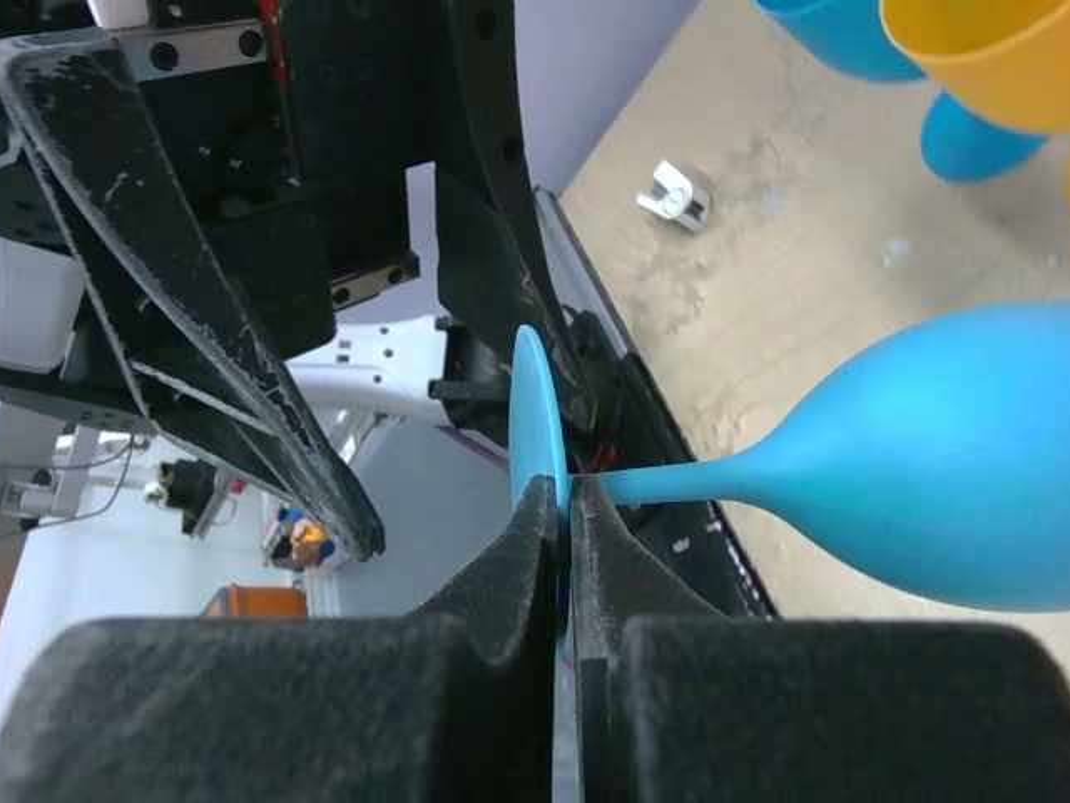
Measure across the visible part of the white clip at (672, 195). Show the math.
Real span ≈ 5.3 cm
Endpoints: (653, 183), (708, 219)
Span in pixels = sqrt((708 - 653)^2 + (219 - 183)^2) = 66 px
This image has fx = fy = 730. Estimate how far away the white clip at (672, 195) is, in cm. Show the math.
Depth = focal length * real span / span in pixels = 730 * 5.3 / 66 = 58.6 cm
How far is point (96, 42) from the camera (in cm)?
13.8
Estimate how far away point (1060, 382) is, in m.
0.150
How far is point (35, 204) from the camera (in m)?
0.262
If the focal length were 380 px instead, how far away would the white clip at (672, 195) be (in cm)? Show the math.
Depth = focal length * real span / span in pixels = 380 * 5.3 / 66 = 30.5 cm
